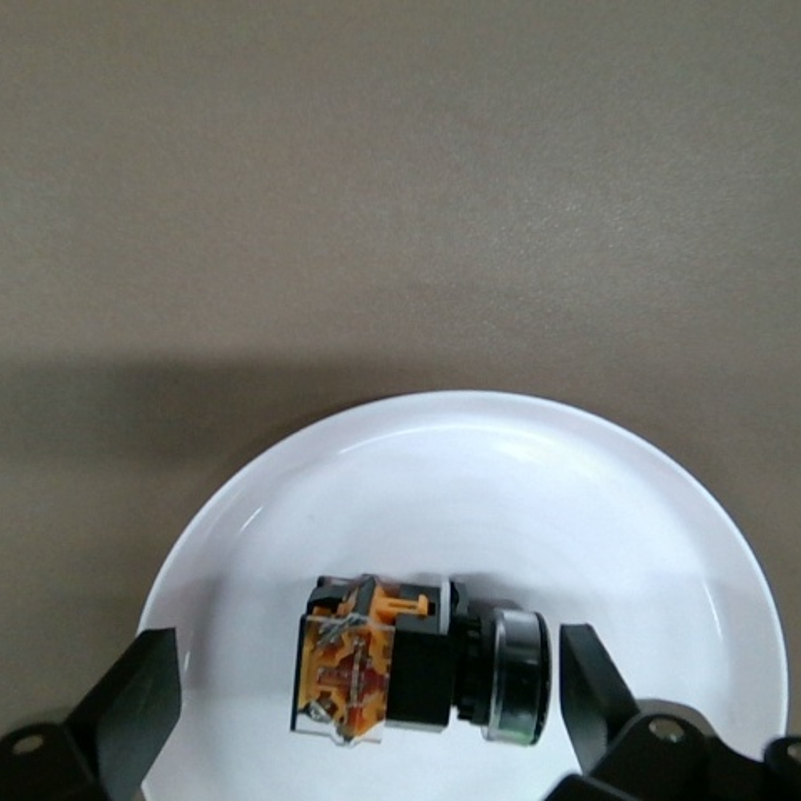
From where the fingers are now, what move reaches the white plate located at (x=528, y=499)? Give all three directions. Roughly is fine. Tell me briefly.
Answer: The fingertips need to go 4 cm right, 3 cm up and 3 cm forward.
